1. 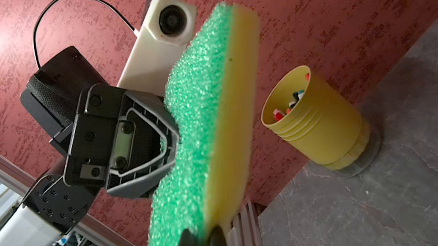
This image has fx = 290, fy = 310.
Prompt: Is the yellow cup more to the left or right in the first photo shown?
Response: right

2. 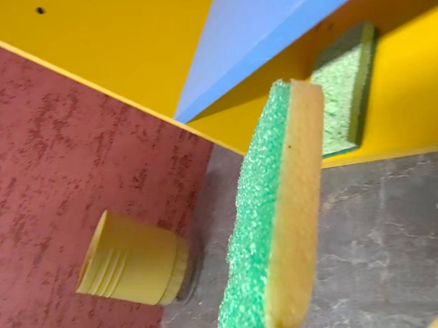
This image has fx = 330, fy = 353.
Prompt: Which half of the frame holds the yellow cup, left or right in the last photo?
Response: left

